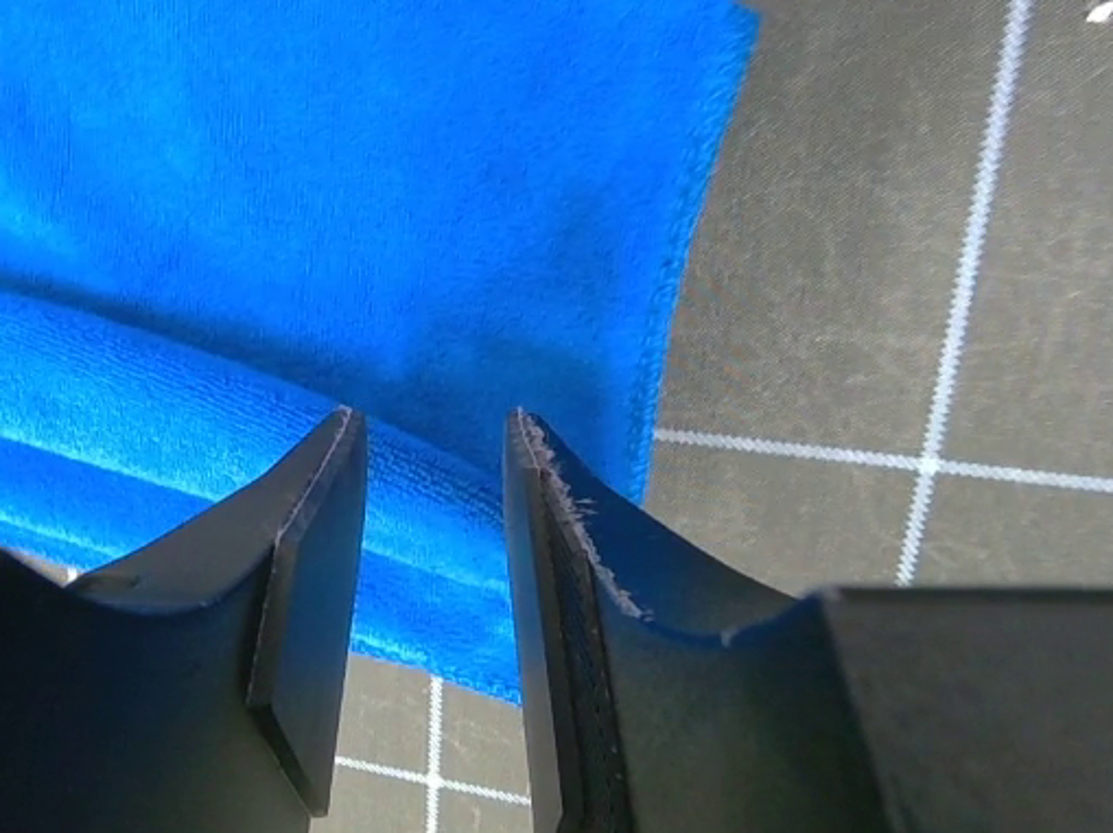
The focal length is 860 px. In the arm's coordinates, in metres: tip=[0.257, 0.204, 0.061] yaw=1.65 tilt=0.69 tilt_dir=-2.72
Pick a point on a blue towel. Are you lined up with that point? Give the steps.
Blue towel: pixel (125, 184)
Where the gripper would land if it went straight down: (480, 383)
Error right in the picture ~ -0.083 m
Error up in the picture ~ 0.041 m
Picture right, in the arm's axes = (cos(yaw), sin(yaw)) = (cos(1.65), sin(1.65)) = (-0.079, 0.997)
Picture up, in the arm's axes = (-sin(yaw), cos(yaw)) = (-0.997, -0.079)
Move = error right * picture right + error up * picture up = -0.083 * (-0.079, 0.997) + 0.041 * (-0.997, -0.079) = (-0.034, -0.086) m
New position = tip + move = (0.257, 0.204) + (-0.034, -0.086) = (0.223, 0.118) m
Distance to move = sqrt((-0.034)**2 + (-0.086)**2) = 0.092 m
Lined up (within 0.02 m)? 0.092 >= 0.02, so no
